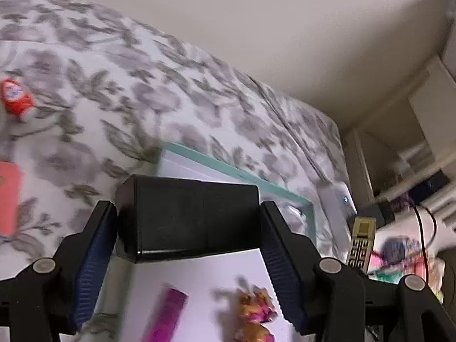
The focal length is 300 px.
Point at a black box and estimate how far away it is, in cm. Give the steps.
Position in the image: (166, 218)
Edges: (187, 180), (188, 257)
Size in the image = √((188 - 187)² + (257 - 180)²) = 77 px
True size ≈ 2.7 cm
Depth = focal length · true size / size in the image = 300 · 2.7 / 77 = 10.5 cm
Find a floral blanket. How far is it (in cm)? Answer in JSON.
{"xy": [98, 97], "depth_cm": 36.5}
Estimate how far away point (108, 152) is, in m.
0.33
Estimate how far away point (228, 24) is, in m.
0.50
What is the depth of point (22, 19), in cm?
37.6
